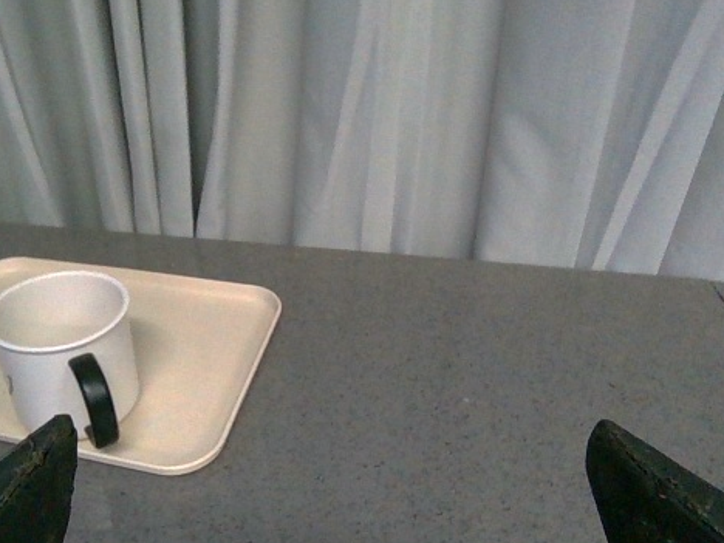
**Question:** The mug is how far from the camera?
A) 27.0 centimetres
B) 135.3 centimetres
C) 46.2 centimetres
D) 79.1 centimetres
**Answer:** C

**Question:** Q: lateral offset of the mug from the end effector's fingertips.
A) left: 17.9 centimetres
B) right: 17.9 centimetres
**Answer:** A

